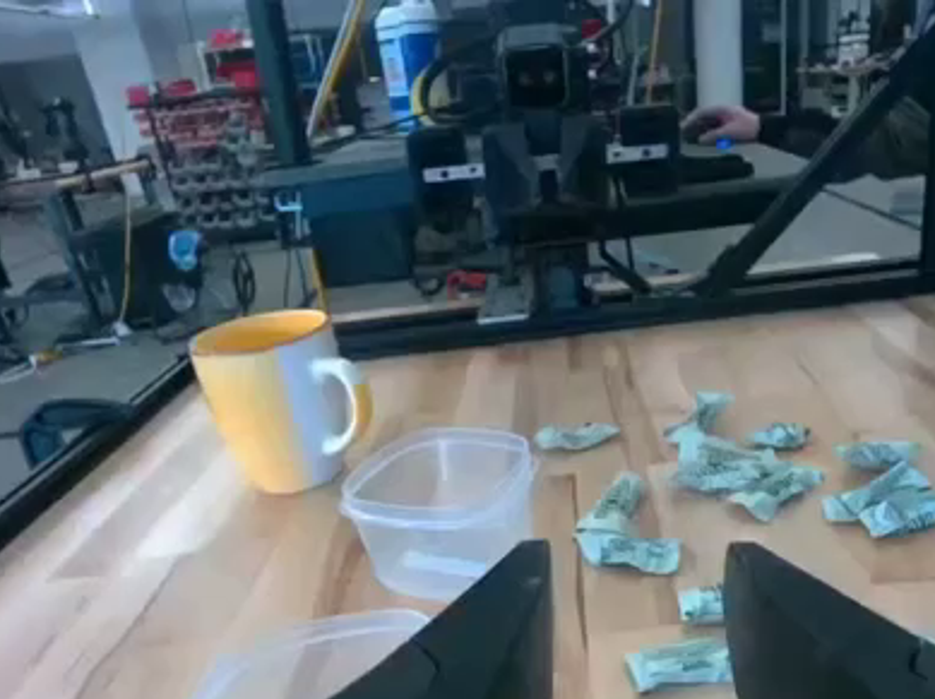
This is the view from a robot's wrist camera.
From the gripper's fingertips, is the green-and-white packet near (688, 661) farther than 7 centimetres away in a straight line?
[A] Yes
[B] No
[A] Yes
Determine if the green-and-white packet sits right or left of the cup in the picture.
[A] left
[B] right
[B] right
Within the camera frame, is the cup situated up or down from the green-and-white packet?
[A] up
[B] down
[A] up
